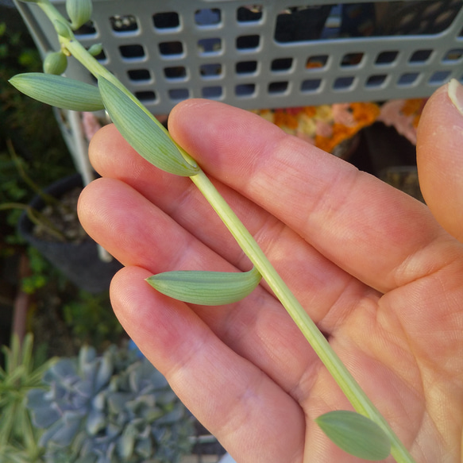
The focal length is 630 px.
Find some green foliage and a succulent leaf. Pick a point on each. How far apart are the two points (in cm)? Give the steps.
Green foliage: at (356, 434), depth ~ 15.1 cm
Succulent leaf: at (206, 286), depth ~ 17.0 cm
Gap across the image ~ 5.0 cm
Depth gap = 17.0 - 15.1 = 1.9 cm
Total distance = sqrt(gap across the image**2 + depth gap**2) = sqrt(5.0**2 + 1.9**2) = 5.3 cm
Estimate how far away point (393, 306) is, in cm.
19.5
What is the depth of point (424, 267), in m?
0.190
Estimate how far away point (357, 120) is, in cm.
24.3
